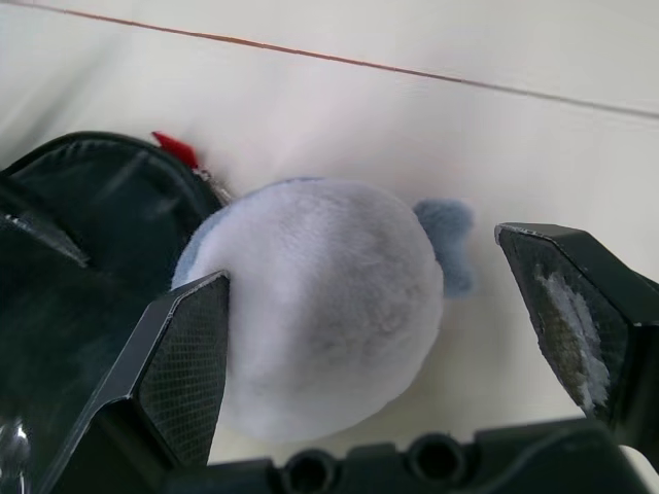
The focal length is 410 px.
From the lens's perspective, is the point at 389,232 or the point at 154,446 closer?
the point at 154,446

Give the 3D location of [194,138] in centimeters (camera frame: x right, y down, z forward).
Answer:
(-6.5, -5.4, 20.1)

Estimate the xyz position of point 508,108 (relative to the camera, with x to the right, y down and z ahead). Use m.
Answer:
(0.089, -0.067, 0.195)

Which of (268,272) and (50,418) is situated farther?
(50,418)

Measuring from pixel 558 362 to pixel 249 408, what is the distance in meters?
0.068

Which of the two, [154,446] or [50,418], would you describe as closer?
[154,446]

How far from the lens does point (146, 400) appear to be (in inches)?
2.40

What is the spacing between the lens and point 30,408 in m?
0.149

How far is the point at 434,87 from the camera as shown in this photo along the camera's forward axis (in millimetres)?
205

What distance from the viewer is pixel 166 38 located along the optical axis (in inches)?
9.53

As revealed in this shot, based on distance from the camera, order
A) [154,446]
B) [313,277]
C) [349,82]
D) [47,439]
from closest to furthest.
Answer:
[154,446], [313,277], [47,439], [349,82]

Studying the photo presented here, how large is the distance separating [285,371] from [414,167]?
120mm

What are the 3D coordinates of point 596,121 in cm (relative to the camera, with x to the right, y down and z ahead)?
(12.7, -5.8, 18.7)

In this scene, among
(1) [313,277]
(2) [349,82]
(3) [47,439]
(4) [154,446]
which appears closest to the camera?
(4) [154,446]

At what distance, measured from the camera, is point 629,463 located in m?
0.042

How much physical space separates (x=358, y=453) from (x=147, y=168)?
0.168m

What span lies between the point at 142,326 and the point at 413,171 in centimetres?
13.9

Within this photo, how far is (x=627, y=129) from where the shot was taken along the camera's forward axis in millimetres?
184

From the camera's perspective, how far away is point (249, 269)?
0.099 meters

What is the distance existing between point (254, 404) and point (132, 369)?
1.55 inches

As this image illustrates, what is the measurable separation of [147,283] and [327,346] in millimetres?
101

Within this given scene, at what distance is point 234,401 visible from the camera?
9.8 centimetres

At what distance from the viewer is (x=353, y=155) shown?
0.189 metres
